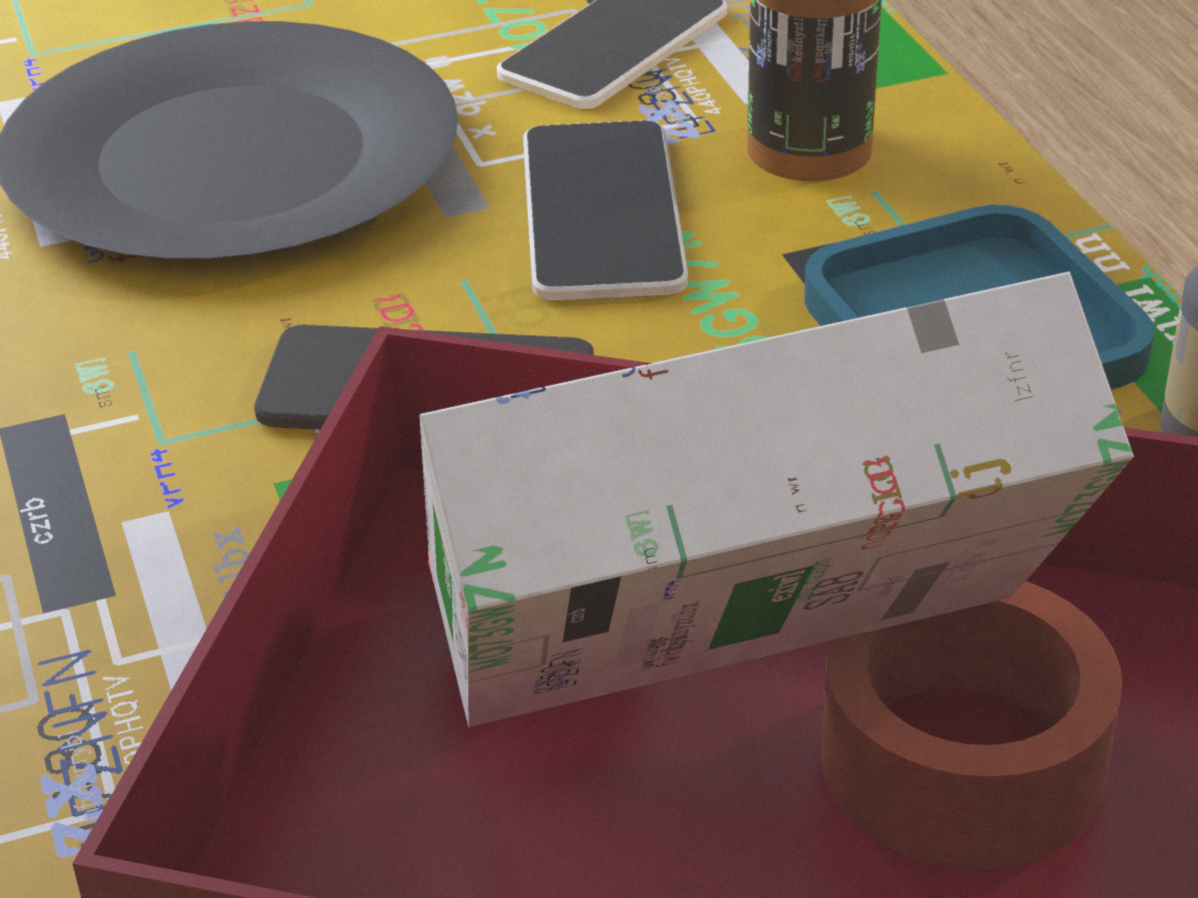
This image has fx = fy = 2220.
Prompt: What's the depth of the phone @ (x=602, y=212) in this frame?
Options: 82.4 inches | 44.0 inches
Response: 44.0 inches

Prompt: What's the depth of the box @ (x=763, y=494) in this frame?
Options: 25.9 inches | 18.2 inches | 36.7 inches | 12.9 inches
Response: 25.9 inches

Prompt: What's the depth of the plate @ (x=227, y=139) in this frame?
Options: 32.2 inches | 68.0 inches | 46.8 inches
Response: 46.8 inches

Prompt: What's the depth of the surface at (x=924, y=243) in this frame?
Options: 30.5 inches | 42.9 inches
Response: 42.9 inches

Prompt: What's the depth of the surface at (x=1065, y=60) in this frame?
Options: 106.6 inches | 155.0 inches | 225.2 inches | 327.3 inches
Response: 106.6 inches

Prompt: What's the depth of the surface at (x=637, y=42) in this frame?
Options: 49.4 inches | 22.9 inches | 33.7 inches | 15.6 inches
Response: 49.4 inches

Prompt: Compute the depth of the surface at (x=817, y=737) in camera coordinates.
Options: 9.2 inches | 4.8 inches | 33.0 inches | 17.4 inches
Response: 33.0 inches

